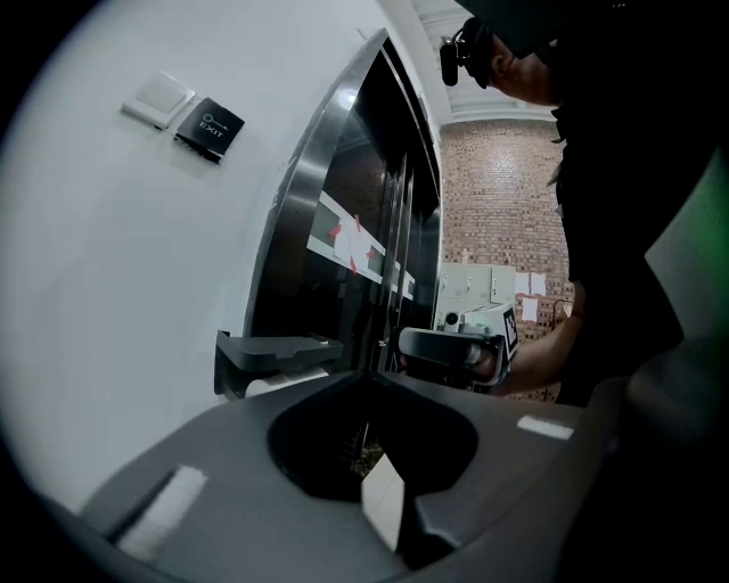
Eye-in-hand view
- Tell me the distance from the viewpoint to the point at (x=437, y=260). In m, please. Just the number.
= 1.20
